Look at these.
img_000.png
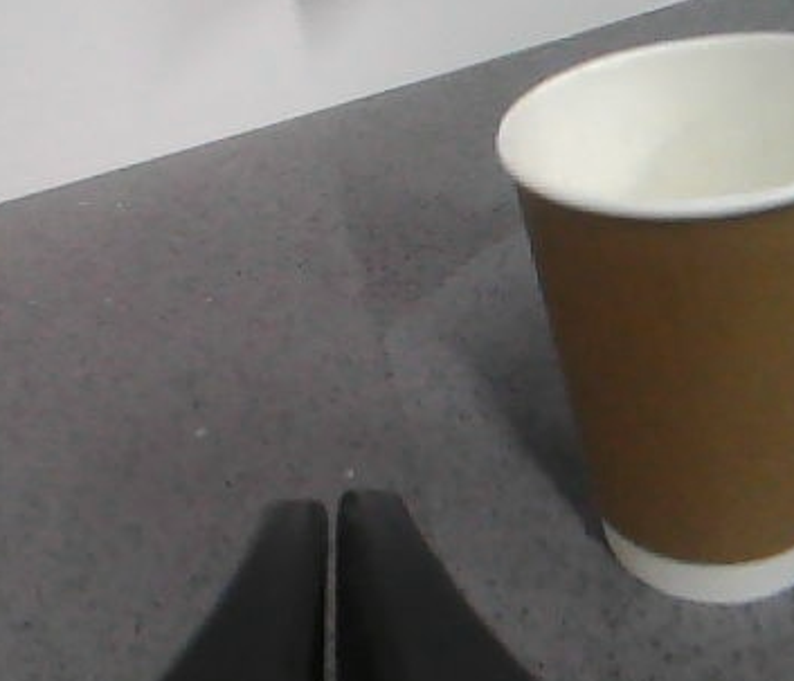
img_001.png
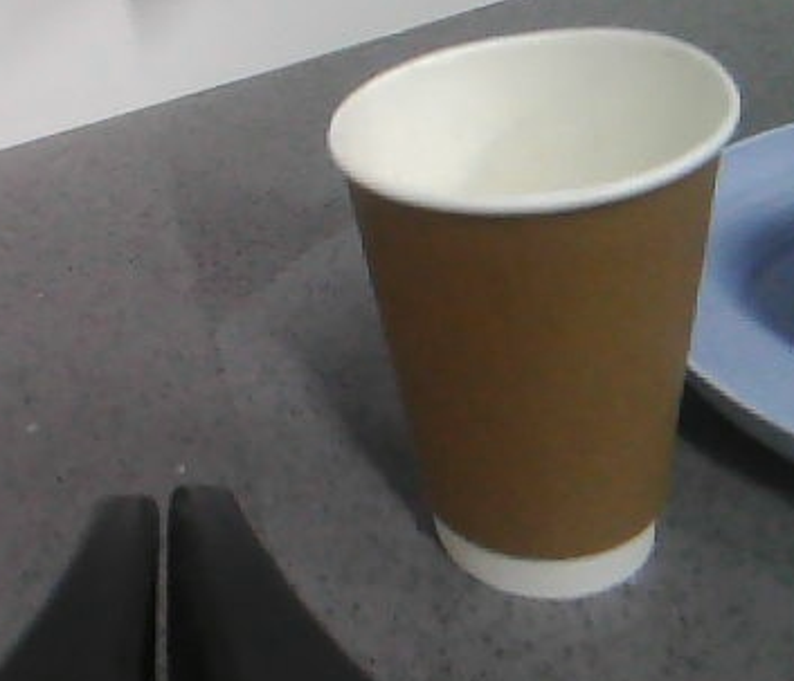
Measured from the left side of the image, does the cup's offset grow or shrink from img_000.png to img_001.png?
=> shrink
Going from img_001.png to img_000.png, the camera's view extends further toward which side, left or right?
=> left
